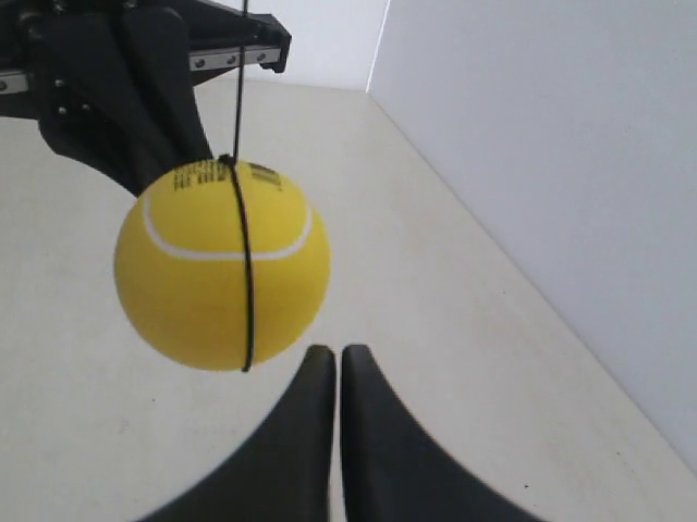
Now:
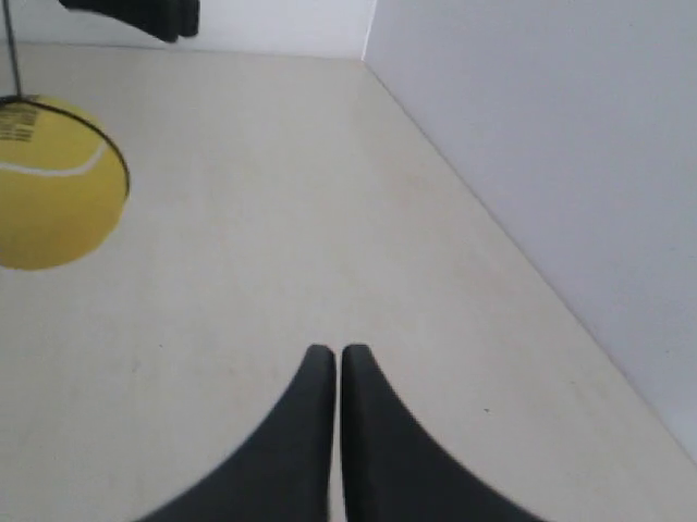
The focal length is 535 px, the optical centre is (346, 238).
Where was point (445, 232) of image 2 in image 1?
[463, 273]
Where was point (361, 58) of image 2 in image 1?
[366, 89]
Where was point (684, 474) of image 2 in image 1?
out of view
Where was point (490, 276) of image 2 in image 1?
[514, 323]
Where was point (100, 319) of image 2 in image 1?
[84, 365]
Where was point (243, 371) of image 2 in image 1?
[245, 430]
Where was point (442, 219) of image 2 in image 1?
[459, 259]
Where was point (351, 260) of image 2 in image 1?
[364, 302]
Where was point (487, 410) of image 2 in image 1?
[523, 480]
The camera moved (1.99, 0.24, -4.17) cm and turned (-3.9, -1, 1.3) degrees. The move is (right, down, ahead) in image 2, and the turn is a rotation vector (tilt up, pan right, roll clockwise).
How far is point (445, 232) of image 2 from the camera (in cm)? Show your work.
Match in image 1: (463, 273)
Lens distortion: small
Corrected for the turn = (463, 273) rotated by (3.9, 1, -1.3) degrees = (473, 234)
Shift in x = 473 - 445 = 28 px
Pixels from centre = 473 - 346 = 127 px
Depth = (focal length × move right - pixels from centre × move ahead) / shift = (535 × 1.99 - 127 × (-4.17)) / 28 = (1064.65 - (-529.59)) / 28 = 1594.24 / 28 = 56.9 cm
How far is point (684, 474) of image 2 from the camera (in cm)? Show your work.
Match in image 1: out of view, so can't triangulate
Depth ≈ 39.5 cm
